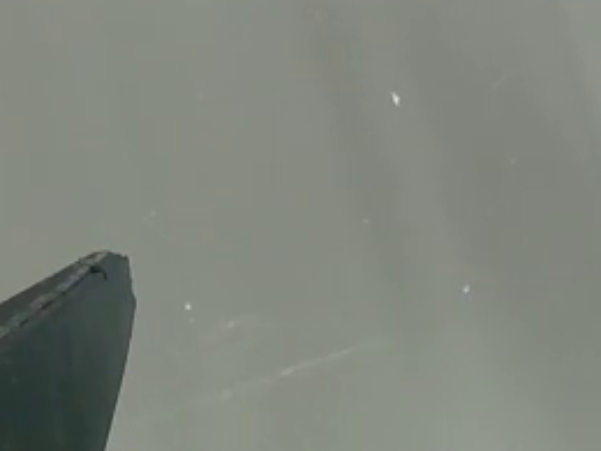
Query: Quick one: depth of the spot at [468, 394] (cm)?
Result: Around 46.3 cm.
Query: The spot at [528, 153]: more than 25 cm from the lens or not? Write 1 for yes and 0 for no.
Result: 1
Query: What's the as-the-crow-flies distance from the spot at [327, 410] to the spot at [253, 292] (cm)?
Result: 6.6 cm or so.
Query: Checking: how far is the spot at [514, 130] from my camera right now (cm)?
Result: The spot at [514, 130] sits about 50.2 cm away.
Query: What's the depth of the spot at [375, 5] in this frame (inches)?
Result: The spot at [375, 5] sits about 18.9 in away.
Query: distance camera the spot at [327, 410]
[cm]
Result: Somewhere near 43.2 cm.
